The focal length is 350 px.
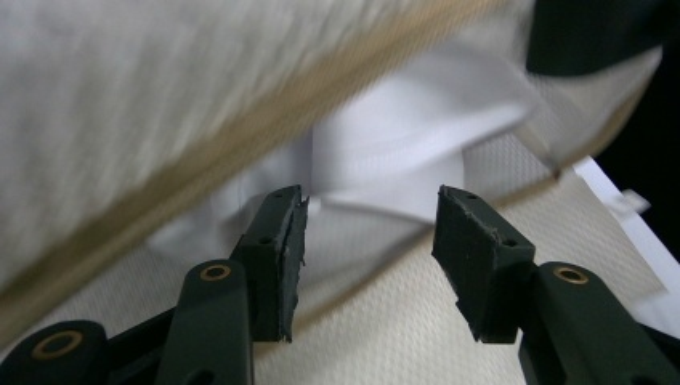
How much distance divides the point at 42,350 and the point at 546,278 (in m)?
0.086

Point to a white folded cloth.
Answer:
[401,145]

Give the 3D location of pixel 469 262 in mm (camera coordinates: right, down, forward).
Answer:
(31, 17, 82)

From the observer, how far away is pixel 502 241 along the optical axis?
0.239 ft

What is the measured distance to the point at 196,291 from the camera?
6.3 cm

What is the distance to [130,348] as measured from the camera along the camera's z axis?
0.060 m

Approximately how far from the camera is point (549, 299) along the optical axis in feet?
0.204

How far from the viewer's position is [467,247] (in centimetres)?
8.3

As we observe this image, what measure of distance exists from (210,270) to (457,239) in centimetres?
5.9

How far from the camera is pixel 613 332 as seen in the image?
54 millimetres

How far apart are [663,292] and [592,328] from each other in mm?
299

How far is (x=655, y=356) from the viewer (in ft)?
0.163

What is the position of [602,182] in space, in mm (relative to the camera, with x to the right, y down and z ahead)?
(235, -9, 306)

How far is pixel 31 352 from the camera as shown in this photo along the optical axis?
0.052m
